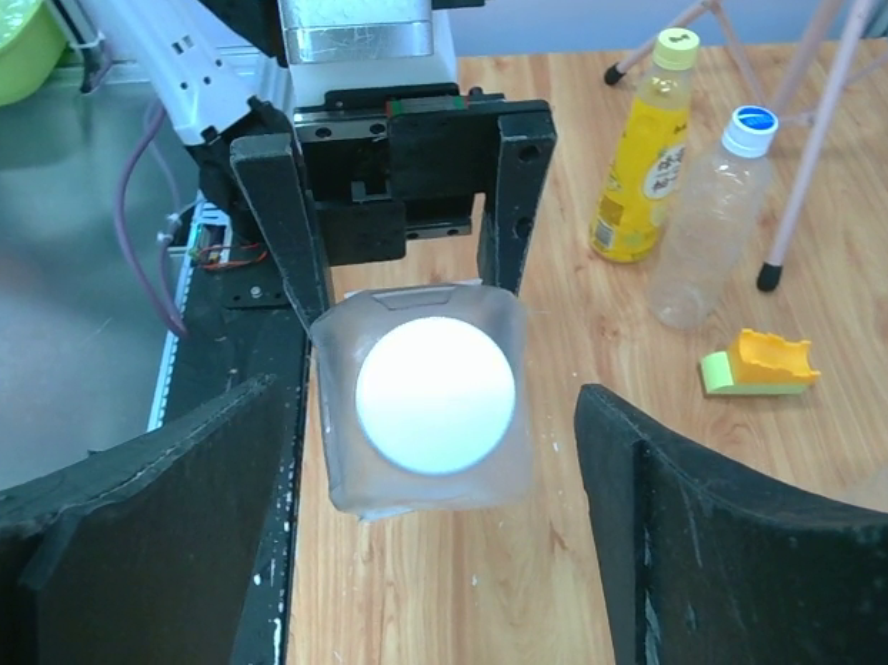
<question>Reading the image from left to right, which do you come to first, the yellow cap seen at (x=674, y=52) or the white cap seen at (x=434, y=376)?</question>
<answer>the white cap</answer>
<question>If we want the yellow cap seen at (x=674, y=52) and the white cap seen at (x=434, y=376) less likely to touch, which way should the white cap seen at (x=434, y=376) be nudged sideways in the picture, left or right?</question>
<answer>left</answer>
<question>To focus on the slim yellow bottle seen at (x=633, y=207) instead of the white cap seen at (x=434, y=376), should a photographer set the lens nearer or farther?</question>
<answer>farther</answer>
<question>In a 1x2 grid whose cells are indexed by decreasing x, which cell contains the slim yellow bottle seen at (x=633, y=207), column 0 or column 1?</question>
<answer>column 0</answer>
